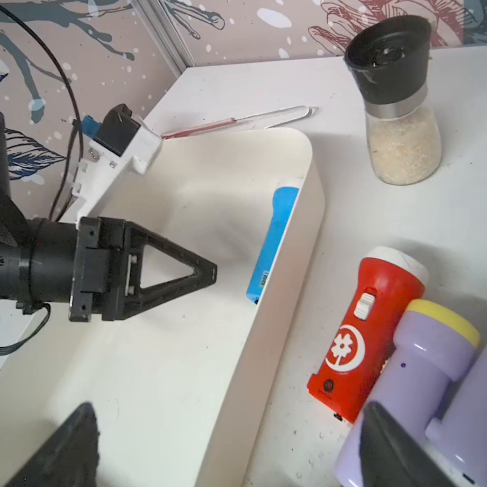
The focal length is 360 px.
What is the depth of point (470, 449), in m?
0.19
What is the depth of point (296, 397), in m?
0.28
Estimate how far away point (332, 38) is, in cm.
55.7
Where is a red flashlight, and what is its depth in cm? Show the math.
Pixel: (392, 274)
Endpoints: (325, 404), (404, 253)
Size in the image = sqrt((404 - 325)^2 + (404 - 253)^2) = 170 px
Actual size: about 11.4 cm
Depth = focal length * actual size / size in the image = 360 * 11.4 / 170 = 24.1 cm
